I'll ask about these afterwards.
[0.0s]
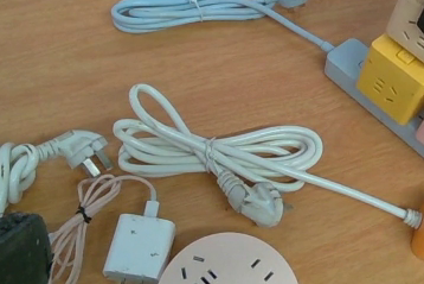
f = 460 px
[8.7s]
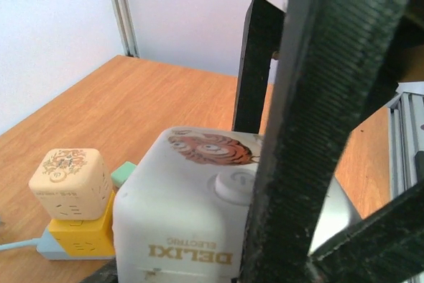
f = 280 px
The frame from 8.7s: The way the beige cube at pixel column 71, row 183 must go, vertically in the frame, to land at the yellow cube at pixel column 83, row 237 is down.
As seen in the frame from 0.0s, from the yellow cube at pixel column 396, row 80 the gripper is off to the left.
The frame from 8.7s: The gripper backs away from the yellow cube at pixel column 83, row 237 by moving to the right.
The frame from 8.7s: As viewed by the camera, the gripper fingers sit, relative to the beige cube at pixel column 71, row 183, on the right.
